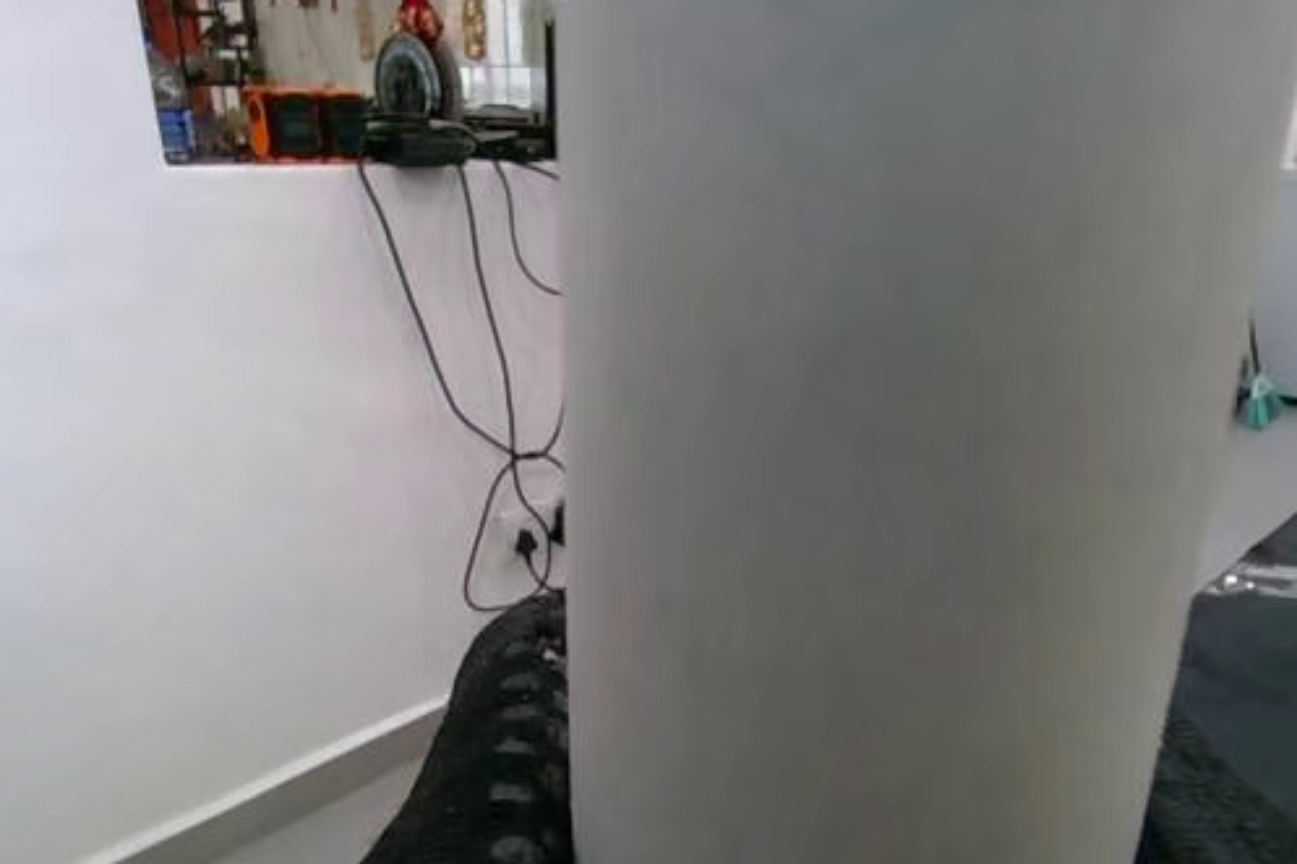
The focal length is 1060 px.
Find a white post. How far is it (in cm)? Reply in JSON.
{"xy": [912, 223], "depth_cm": 5.1}
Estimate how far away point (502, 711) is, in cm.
7.2
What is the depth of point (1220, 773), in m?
0.069
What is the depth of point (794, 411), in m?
0.054
